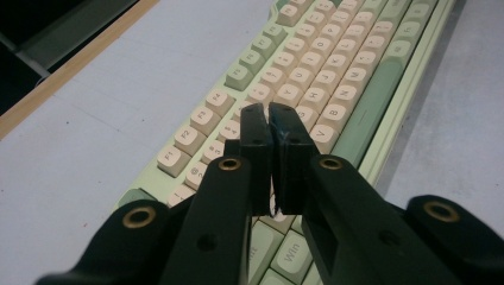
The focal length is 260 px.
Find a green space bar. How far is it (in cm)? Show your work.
Pixel: (358, 133)
Edges: (358, 104), (381, 116)
Size in pixels = sqrt((381 - 358)**2 + (116 - 104)**2) = 26 px
Physical size ~ 1.7 cm
Distance = focal length * physical size / size in pixels = 260 * 1.7 / 26 = 17.0 cm
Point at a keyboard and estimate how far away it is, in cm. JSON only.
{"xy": [333, 62], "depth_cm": 19.8}
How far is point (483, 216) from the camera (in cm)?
14.5
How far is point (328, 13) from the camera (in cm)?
23.0
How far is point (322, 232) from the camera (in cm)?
7.5
